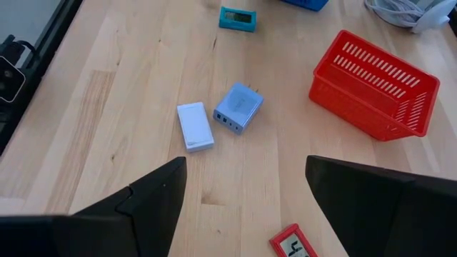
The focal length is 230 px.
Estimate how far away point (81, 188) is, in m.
0.261
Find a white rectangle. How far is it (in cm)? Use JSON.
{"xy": [194, 126], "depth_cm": 29.4}
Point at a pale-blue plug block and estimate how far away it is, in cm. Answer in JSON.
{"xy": [237, 109], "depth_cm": 29.9}
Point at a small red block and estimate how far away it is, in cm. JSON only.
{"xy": [294, 243], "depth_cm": 25.3}
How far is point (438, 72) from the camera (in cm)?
41.1
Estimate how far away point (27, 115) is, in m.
0.292
